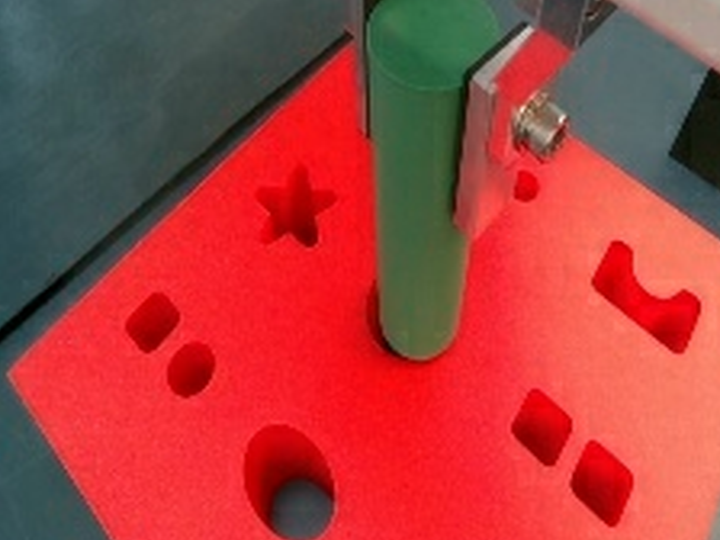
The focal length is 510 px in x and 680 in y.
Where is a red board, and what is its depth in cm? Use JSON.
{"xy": [541, 490], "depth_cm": 17.7}
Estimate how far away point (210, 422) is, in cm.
18.6
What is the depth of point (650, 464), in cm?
18.2
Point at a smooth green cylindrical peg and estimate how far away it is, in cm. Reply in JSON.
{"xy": [425, 40], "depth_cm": 12.4}
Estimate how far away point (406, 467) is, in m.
0.180
